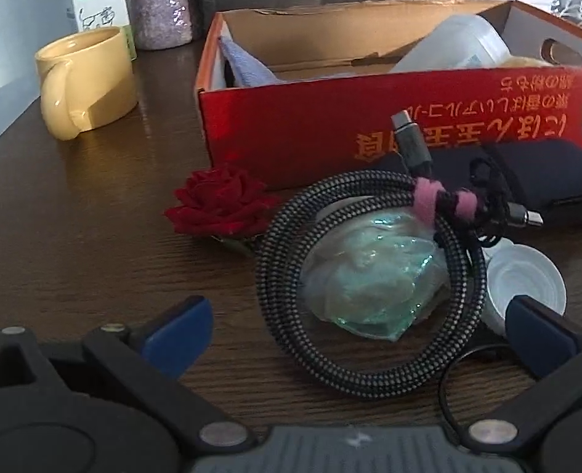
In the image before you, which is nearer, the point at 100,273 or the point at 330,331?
the point at 330,331

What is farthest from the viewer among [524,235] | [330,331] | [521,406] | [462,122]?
[462,122]

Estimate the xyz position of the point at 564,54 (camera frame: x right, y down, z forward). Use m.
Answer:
(0.257, -0.170, 0.356)

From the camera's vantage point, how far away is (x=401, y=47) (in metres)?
0.450

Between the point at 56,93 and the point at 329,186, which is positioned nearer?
the point at 329,186

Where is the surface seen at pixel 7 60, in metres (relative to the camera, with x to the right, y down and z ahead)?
(-0.531, -0.296, 0.679)

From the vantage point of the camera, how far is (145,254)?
0.828 feet

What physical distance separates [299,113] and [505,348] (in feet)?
0.534

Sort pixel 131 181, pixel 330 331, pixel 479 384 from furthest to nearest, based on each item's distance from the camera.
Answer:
pixel 131 181 → pixel 330 331 → pixel 479 384

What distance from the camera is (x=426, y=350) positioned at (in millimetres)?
165

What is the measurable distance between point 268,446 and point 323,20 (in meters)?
0.441

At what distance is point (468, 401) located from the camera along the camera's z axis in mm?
162

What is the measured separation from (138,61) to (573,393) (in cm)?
60.8

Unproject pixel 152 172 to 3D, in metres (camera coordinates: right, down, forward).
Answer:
(-0.101, -0.044, 0.321)

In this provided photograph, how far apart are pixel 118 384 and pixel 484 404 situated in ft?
0.453

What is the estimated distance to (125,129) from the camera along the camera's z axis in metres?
0.387

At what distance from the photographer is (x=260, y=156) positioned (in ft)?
0.875

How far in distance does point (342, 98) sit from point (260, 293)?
0.124m

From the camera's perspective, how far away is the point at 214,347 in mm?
199

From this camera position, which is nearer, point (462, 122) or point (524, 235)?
point (524, 235)

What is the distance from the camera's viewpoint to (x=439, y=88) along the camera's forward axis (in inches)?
9.71

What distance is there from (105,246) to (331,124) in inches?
5.98

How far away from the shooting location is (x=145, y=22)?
0.566 metres
